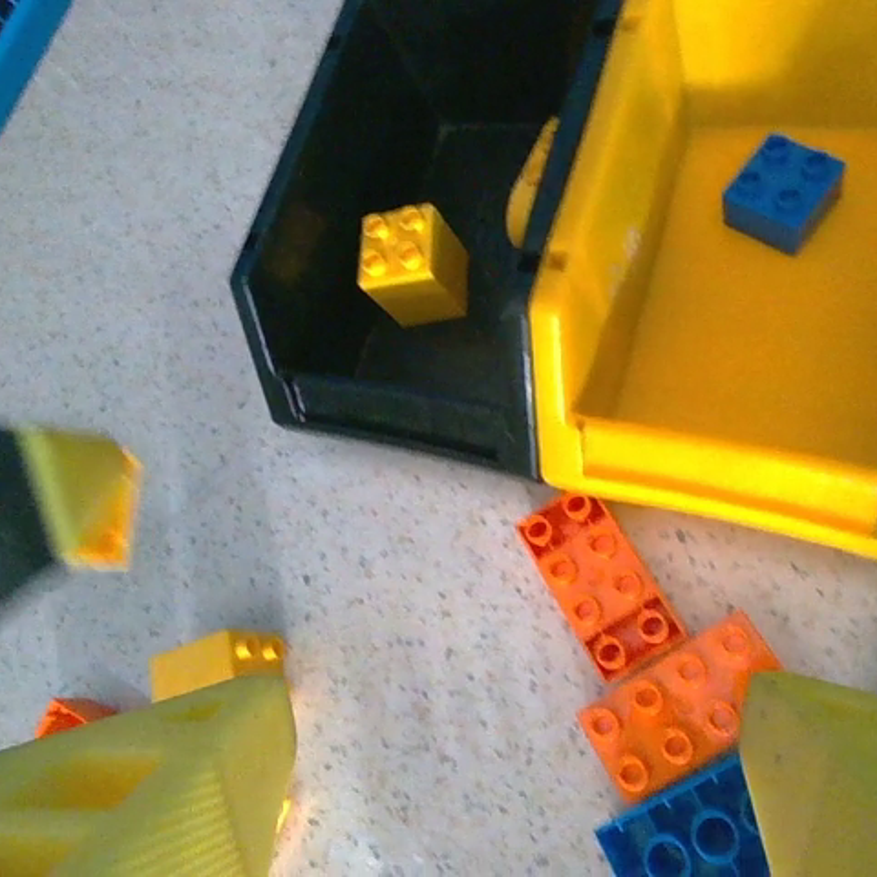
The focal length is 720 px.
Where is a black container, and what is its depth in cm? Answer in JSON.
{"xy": [432, 95], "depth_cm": 33.0}
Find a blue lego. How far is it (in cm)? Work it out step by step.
Pixel: (788, 183)
Edge pixels: (746, 165), (821, 220)
Span in pixels = sqrt((821 - 746)**2 + (220 - 165)**2) = 93 px
True span ~ 3.4 cm
Depth = focal length * true span / span in pixels = 720 * 3.4 / 93 = 26.3 cm
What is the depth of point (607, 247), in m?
0.231
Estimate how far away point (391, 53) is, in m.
0.305
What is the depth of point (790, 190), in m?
0.253
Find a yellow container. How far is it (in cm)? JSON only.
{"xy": [804, 393], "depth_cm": 25.2}
